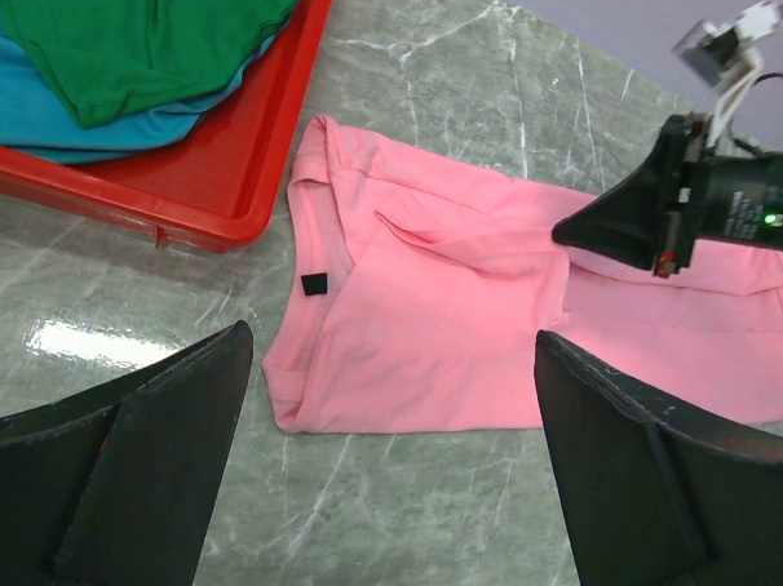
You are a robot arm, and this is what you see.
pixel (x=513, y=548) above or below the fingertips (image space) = below
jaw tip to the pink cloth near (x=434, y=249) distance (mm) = 285
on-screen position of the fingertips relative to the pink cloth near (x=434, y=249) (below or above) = below
